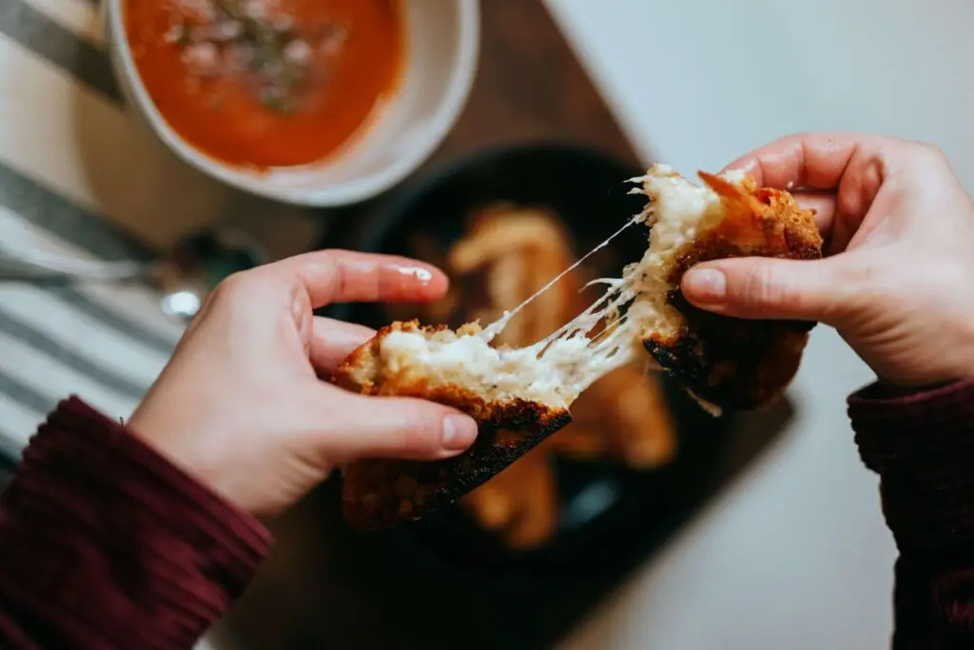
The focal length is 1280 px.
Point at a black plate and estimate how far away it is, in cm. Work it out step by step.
Position in the image: (586, 487)
Opposite edges: (509, 148), (598, 581)
Size in the image = √((598 - 509)² + (581 - 148)²) = 442 px
Physical size ≈ 22.0 cm
Depth = focal length × physical size / size in the image = 1280 × 22.0 / 442 = 63.7 cm
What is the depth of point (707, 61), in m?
0.710
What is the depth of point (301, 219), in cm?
62.5
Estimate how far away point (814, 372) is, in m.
0.732
